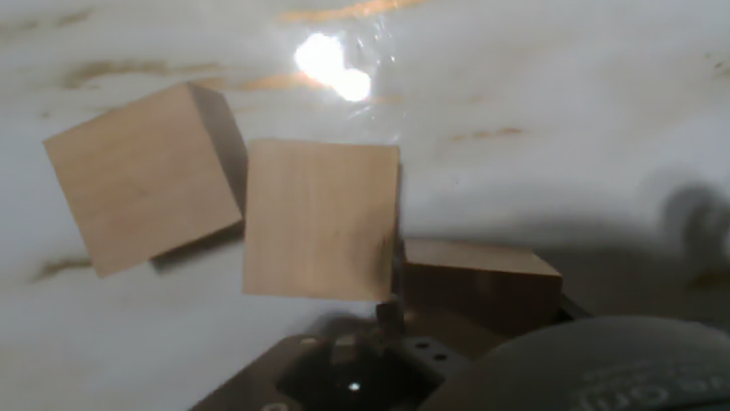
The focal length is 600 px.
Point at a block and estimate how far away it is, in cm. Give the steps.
Position in the image: (321, 218)
Opposite edges: (316, 298), (325, 144)
Size in the image = sqrt((325 - 316)**2 + (298 - 144)**2) = 154 px
Physical size ~ 4.9 cm
Depth = focal length * physical size / size in the image = 600 * 4.9 / 154 = 19.1 cm
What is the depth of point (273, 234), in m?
0.193
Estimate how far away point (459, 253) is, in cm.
20.1
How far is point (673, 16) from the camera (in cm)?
23.6
